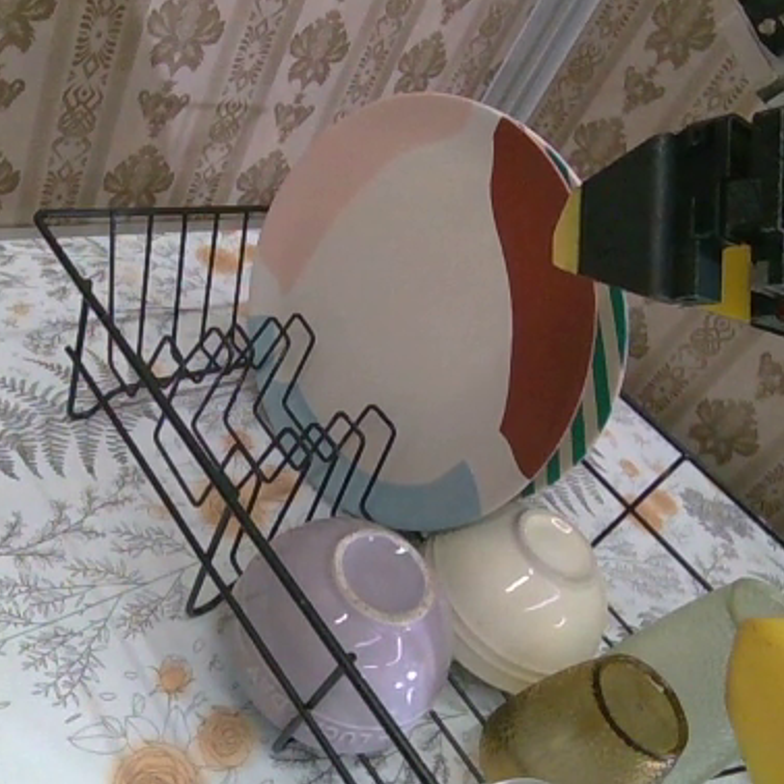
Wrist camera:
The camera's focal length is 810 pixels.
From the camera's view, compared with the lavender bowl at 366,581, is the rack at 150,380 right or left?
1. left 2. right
1
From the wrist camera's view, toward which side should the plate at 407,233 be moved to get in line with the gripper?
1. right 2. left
2
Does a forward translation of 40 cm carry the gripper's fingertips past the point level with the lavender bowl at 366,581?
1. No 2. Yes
2
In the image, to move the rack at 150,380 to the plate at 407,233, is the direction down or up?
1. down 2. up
2
